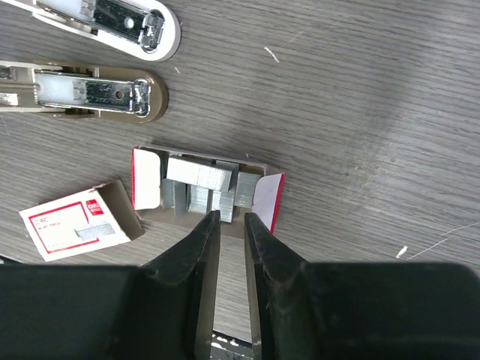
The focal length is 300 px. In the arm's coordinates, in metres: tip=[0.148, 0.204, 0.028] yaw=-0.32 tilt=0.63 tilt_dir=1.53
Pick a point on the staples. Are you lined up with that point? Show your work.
Staples: pixel (199, 187)
Spot straight below the gripper: (235, 211)
Gap right in the picture: about -0.021 m
Gap up in the picture: about 0.012 m
Picture right, in the arm's axes = (cos(yaw), sin(yaw)) = (cos(-0.32), sin(-0.32)) = (0.949, -0.315)
Picture up, in the arm's axes = (-sin(yaw), cos(yaw)) = (0.315, 0.949)
Move = gap right * picture right + gap up * picture up = -0.021 * (0.949, -0.315) + 0.012 * (0.315, 0.949) = (-0.016, 0.018) m
New position = tip + move = (0.148, 0.204) + (-0.016, 0.018) = (0.132, 0.222) m
Distance to move = sqrt((-0.016)^2 + 0.018^2) = 0.024 m
Lined up (within 0.02 m)? 0.024 >= 0.02, so no
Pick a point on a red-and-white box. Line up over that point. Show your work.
Red-and-white box: pixel (79, 221)
Spot straight below the gripper: (235, 211)
Gap right in the picture: about -0.094 m
Gap up in the picture: about -0.010 m
Picture right, in the arm's axes = (cos(yaw), sin(yaw)) = (cos(-0.32), sin(-0.32)) = (0.949, -0.315)
Picture up, in the arm's axes = (-sin(yaw), cos(yaw)) = (0.315, 0.949)
Move = gap right * picture right + gap up * picture up = -0.094 * (0.949, -0.315) + (-0.010) * (0.315, 0.949) = (-0.092, 0.020) m
New position = tip + move = (0.148, 0.204) + (-0.092, 0.020) = (0.056, 0.224) m
Distance to move = sqrt((-0.092)^2 + 0.020^2) = 0.094 m
Lined up before moving (within 0.02 m)? 0.094 >= 0.02, so no
